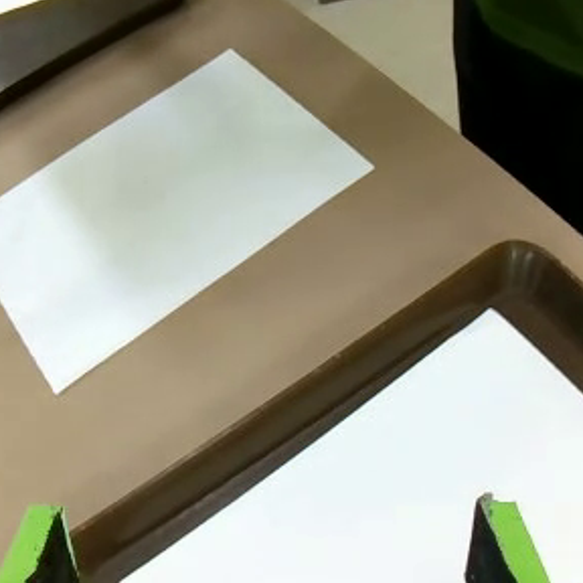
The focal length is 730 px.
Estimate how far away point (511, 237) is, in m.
0.503
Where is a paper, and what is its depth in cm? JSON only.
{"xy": [171, 195], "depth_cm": 58.4}
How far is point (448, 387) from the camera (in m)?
0.447
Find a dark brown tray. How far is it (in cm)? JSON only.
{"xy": [517, 280], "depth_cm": 46.8}
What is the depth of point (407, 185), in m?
0.546
